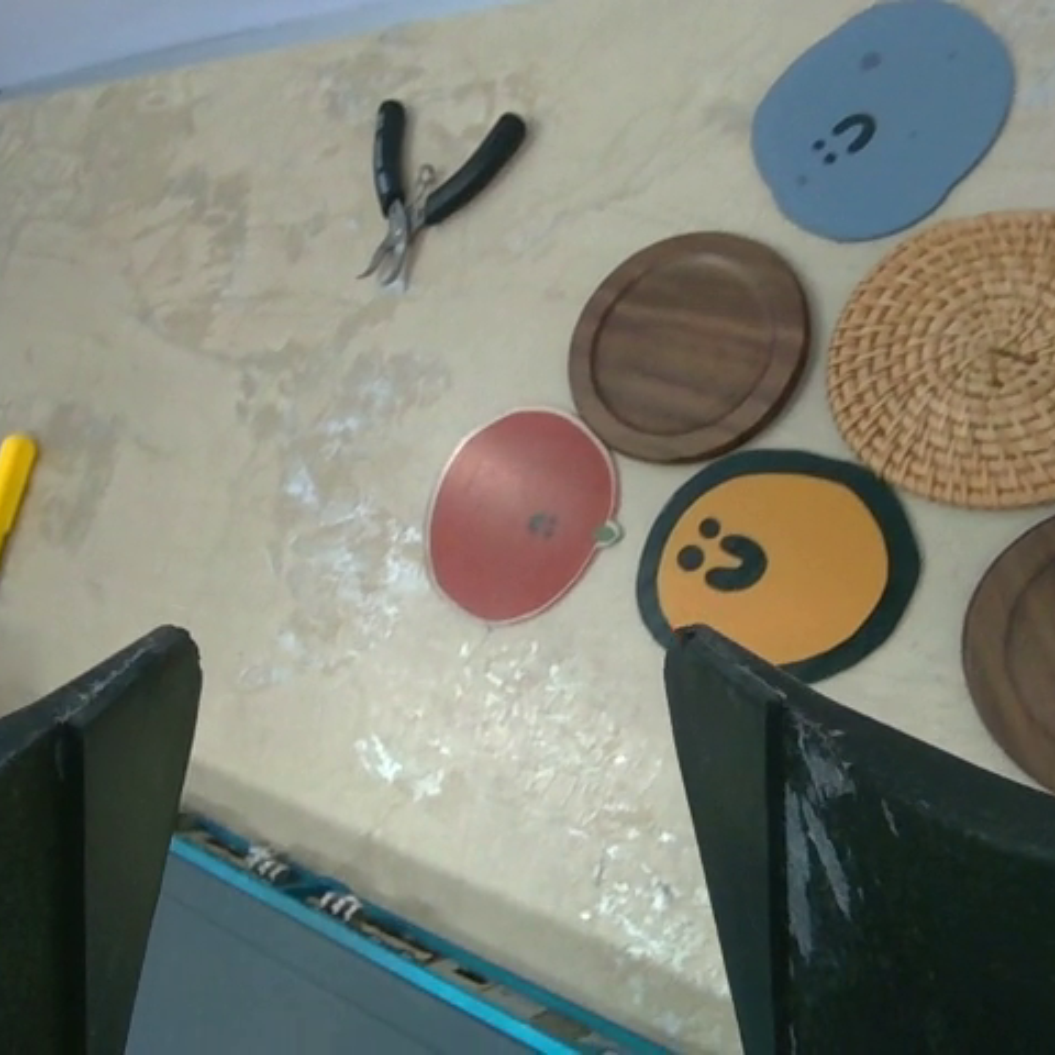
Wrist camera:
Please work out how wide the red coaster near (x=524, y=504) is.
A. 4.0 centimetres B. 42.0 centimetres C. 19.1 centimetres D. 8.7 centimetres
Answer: D
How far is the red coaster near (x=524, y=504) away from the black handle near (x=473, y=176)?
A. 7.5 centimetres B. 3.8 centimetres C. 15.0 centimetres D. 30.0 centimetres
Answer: C
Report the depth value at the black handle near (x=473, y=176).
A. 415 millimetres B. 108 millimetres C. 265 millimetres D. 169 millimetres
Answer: A
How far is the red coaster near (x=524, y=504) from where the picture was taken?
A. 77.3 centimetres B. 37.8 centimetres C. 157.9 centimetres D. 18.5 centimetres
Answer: B
